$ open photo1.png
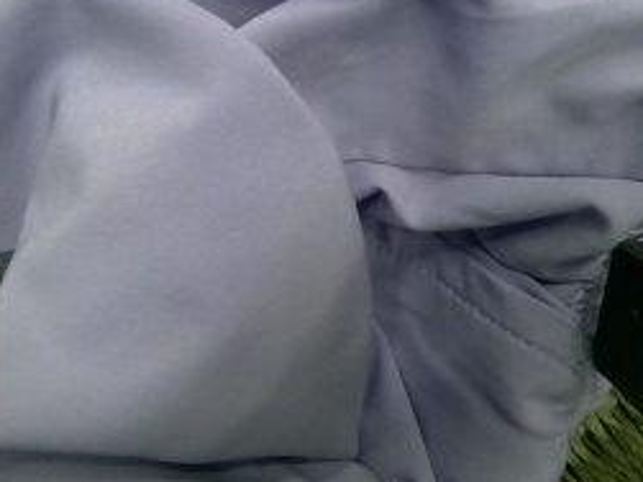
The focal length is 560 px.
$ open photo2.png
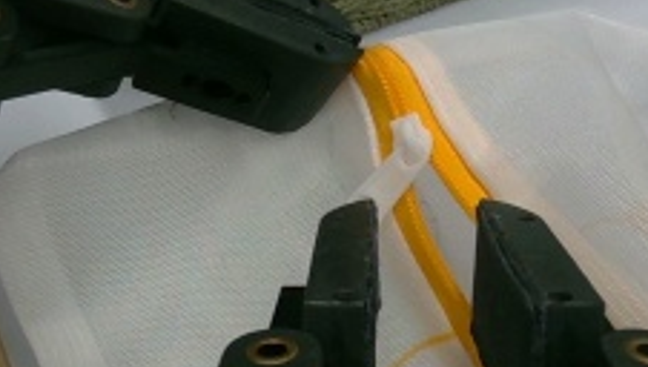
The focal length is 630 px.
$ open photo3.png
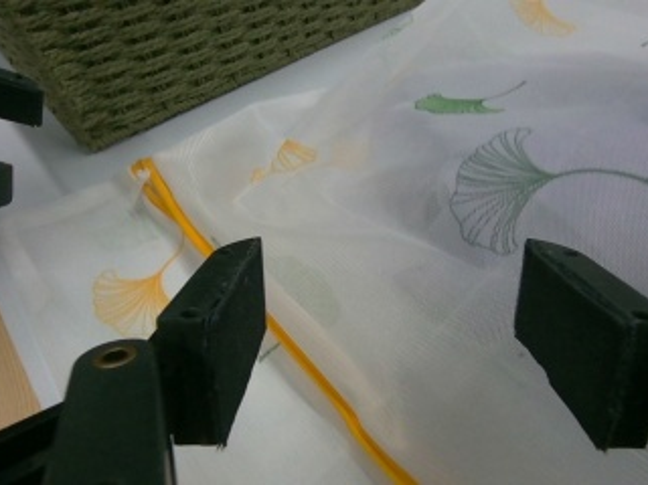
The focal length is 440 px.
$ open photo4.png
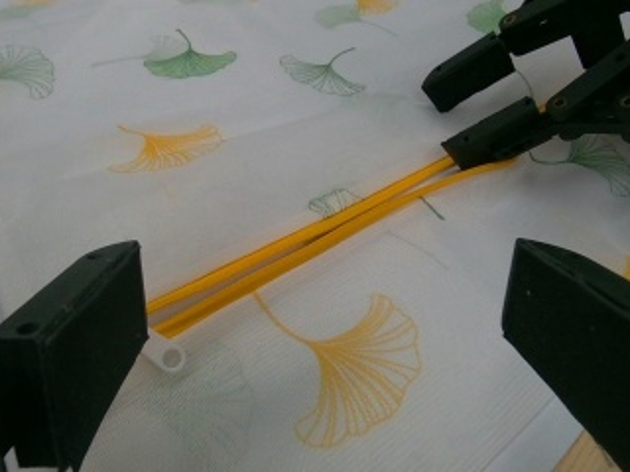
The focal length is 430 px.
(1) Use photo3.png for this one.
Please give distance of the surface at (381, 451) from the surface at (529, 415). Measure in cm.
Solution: approximately 5.2 cm
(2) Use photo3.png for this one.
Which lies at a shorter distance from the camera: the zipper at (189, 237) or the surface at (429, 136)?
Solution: the surface at (429, 136)
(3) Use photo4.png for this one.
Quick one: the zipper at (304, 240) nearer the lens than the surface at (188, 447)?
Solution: no
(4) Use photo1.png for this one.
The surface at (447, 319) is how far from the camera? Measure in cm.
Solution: approximately 9.3 cm
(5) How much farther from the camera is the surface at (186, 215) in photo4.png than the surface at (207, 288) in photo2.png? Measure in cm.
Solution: 5.2 cm
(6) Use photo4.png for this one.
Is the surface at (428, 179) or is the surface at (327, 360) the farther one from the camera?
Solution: the surface at (428, 179)
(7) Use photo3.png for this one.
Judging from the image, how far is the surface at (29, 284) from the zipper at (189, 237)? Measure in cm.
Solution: approximately 7.7 cm
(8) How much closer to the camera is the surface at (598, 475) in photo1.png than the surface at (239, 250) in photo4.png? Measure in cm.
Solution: 2.9 cm
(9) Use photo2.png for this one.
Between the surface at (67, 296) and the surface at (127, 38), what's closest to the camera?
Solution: the surface at (127, 38)
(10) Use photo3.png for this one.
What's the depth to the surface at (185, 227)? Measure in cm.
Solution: approximately 22.0 cm
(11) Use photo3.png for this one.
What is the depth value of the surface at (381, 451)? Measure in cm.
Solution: approximately 14.4 cm
